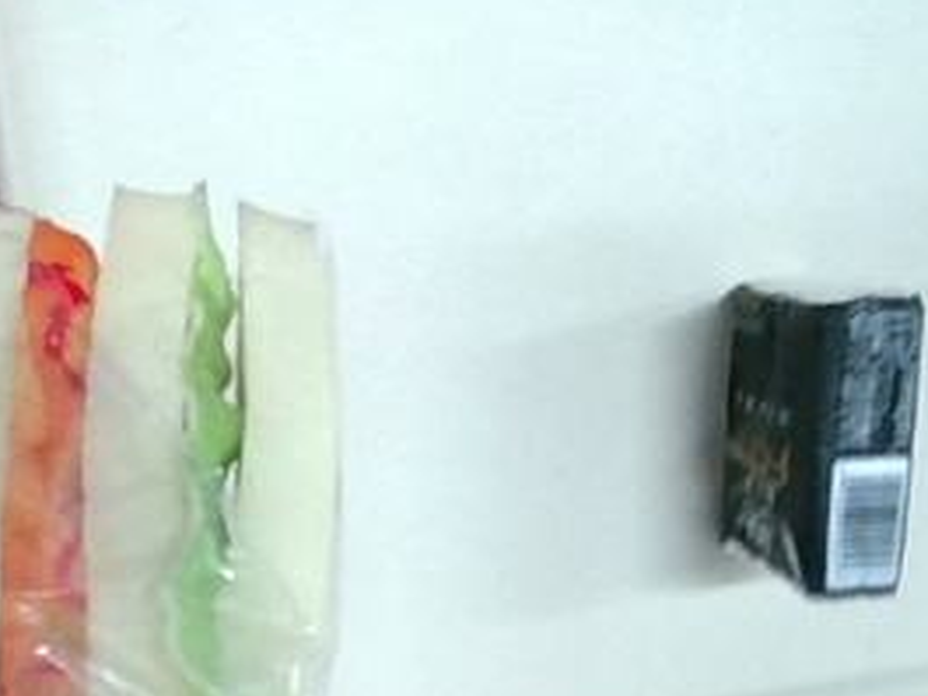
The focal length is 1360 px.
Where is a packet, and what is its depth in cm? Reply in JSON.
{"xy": [821, 438], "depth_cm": 32.2}
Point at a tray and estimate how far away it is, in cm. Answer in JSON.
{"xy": [579, 61], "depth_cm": 34.7}
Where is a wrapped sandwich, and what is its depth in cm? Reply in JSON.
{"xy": [103, 687], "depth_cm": 12.9}
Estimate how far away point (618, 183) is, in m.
0.355
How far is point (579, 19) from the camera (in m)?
0.344
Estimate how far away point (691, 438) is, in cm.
37.5
